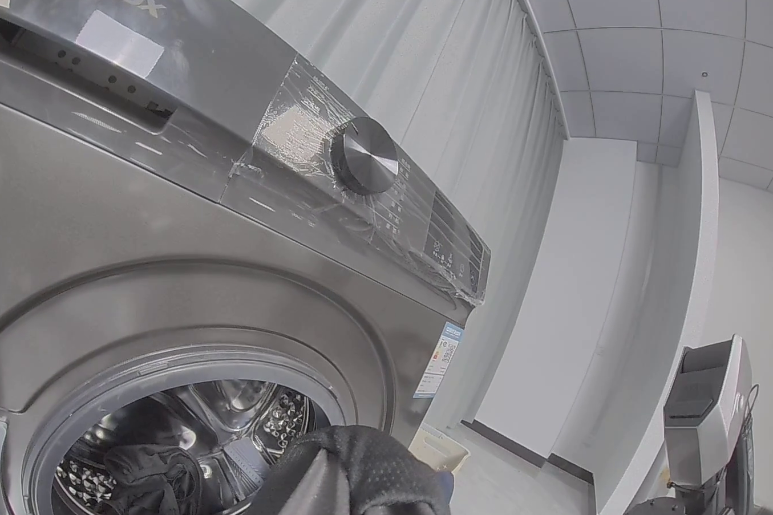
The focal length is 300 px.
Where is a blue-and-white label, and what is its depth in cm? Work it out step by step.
Location: (449, 338)
Edge pixels: (423, 397), (456, 325)
Size in pixels = sqrt((456 - 423)^2 + (397 - 325)^2) = 79 px
Physical size: about 10.9 cm
Distance from the camera = focal length * physical size / size in pixels = 300 * 10.9 / 79 = 41.4 cm
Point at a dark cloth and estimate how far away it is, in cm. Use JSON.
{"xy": [157, 493], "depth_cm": 30.3}
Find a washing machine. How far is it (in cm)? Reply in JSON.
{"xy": [138, 228], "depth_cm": 14.0}
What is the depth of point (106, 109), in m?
0.112
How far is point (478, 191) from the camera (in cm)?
137.8
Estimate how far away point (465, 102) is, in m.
1.155
